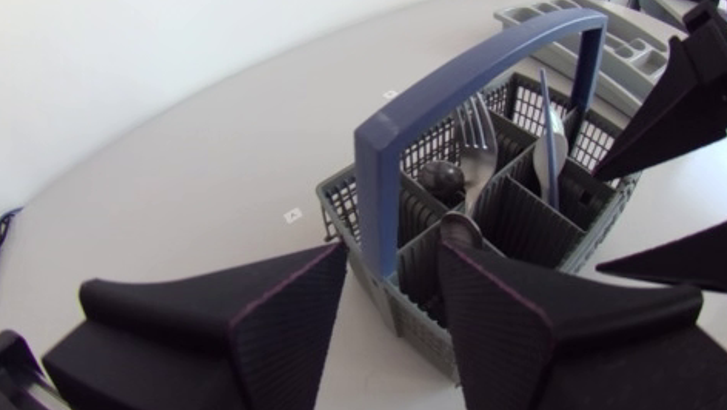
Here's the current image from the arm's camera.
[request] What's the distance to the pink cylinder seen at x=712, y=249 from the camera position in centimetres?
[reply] not visible
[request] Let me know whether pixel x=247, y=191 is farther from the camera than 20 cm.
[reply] yes
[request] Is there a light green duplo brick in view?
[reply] no
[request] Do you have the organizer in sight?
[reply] yes
